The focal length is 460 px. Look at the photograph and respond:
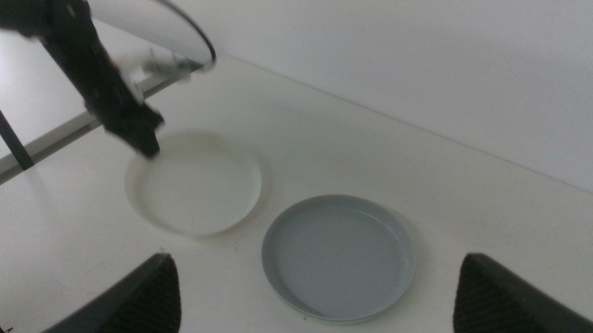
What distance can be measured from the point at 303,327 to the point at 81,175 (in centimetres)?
42.0

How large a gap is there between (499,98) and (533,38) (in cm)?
9.5

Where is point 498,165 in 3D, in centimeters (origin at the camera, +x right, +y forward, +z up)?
(29.5, 67.9, 0.1)

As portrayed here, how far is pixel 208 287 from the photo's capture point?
0.539 m

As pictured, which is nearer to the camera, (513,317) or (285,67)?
(513,317)

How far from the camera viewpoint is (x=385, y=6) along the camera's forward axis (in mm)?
666

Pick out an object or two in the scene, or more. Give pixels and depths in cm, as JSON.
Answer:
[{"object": "grey bowl", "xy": [339, 257], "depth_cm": 56.4}, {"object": "white bowl", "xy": [194, 182], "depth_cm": 67.0}]

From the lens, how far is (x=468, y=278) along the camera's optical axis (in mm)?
111

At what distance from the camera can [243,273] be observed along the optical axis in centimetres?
55.2

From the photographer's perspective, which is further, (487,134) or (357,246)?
(487,134)

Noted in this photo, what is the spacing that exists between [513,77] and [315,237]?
0.332 m

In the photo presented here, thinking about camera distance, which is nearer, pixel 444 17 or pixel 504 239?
pixel 504 239

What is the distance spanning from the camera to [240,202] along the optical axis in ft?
2.088

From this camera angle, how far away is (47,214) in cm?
63.7

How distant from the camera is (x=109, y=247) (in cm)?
58.8

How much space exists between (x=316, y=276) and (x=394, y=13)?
0.389 meters

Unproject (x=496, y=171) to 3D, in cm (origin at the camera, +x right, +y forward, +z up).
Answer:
(28.9, 67.0, -0.7)

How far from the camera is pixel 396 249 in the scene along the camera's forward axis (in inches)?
22.39
